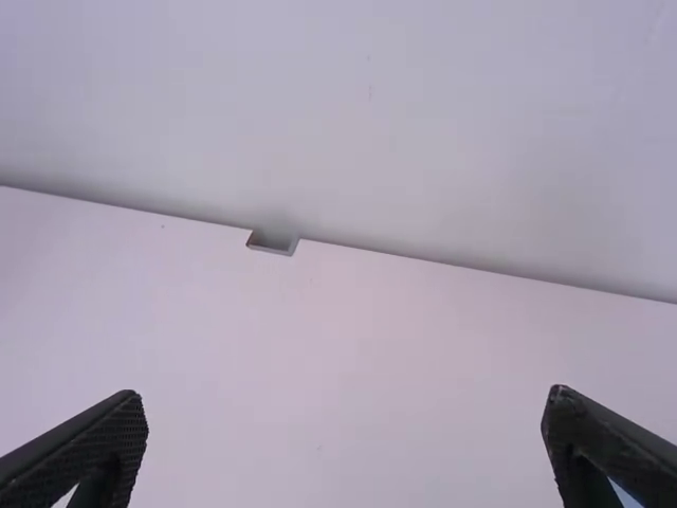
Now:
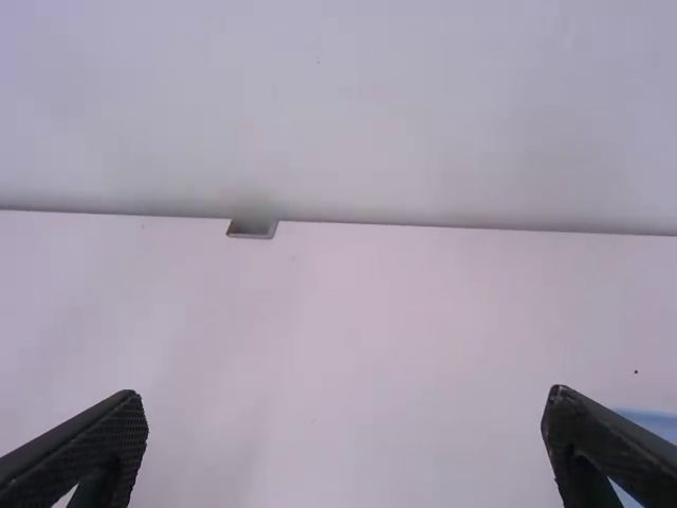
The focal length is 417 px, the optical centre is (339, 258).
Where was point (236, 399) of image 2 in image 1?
[242, 416]
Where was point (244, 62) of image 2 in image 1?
[296, 82]
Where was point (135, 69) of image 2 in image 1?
[185, 73]
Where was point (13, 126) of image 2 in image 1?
[48, 109]
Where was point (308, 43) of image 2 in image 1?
[363, 74]
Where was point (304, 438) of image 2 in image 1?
[309, 465]
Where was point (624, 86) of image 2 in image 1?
[662, 158]
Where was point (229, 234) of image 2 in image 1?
[248, 245]
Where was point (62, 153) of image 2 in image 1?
[92, 143]
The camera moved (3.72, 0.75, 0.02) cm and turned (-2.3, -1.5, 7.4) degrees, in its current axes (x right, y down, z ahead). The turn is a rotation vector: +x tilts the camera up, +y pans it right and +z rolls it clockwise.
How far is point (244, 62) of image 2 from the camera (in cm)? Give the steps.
Match in image 1: (296, 82)
Lens distortion: small
Corrected for the turn = (296, 82) rotated by (2.3, 1.5, -7.4) degrees = (283, 69)
Parallax in x = 283 - 244 = 39 px
Pixels from centre = 283 - 339 = -56 px
Depth = (focal length · move right - pixels from centre · move ahead) / parallax = (417 · 3.72 - (-56) · 0.02) / 39 = (1551.24 - (-1.12)) / 39 = 1552.36 / 39 = 39.8 cm
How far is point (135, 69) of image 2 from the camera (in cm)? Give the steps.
Match in image 1: (185, 73)
Lens distortion: small
Corrected for the turn = (185, 73) rotated by (2.3, 1.5, -7.4) degrees = (171, 76)
Parallax in x = 171 - 135 = 36 px
Pixels from centre = 171 - 339 = -168 px
Depth = (focal length · move right - pixels from centre · move ahead) / parallax = (417 · 3.72 - (-168) · 0.02) / 36 = (1551.24 - (-3.36)) / 36 = 1554.6 / 36 = 43.2 cm
